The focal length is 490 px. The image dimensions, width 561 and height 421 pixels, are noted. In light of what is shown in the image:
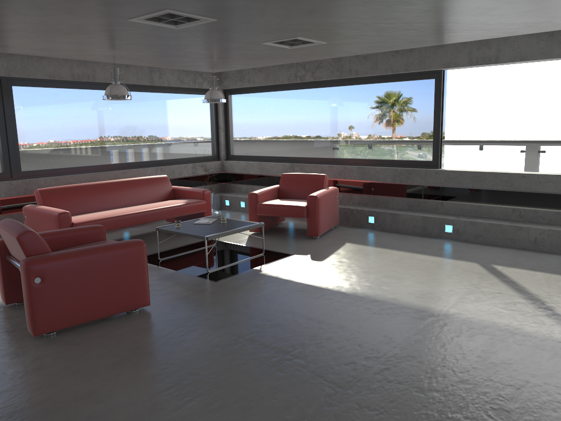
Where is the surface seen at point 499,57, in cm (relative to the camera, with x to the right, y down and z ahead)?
(301, -210, 668)

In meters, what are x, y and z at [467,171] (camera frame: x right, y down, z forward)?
(2.76, -0.57, 7.18)

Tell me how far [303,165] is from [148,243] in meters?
3.31

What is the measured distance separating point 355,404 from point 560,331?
6.73 feet

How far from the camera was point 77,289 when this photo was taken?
161 inches

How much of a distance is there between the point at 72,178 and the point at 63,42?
2.98 m

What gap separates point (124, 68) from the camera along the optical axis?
841 centimetres

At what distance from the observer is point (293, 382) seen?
10.6 feet

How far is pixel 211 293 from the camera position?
5.00 metres

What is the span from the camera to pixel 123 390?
10.4ft

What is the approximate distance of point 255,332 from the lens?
158 inches

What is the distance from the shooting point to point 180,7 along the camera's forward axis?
3.95 m

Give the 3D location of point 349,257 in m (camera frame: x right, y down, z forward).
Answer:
(0.88, 0.61, 6.21)

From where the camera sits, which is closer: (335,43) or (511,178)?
(335,43)

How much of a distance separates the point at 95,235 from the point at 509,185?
5490 millimetres

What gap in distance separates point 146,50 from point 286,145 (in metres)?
3.95

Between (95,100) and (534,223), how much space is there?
708 cm

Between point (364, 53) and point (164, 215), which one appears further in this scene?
point (164, 215)

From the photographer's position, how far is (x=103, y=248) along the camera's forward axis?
4.24 meters

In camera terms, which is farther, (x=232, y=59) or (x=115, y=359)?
(x=232, y=59)

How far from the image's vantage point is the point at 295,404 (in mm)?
2974

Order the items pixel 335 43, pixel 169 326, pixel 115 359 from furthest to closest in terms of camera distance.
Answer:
1. pixel 335 43
2. pixel 169 326
3. pixel 115 359

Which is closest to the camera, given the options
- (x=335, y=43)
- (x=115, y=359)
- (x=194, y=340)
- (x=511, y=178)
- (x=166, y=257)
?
(x=115, y=359)
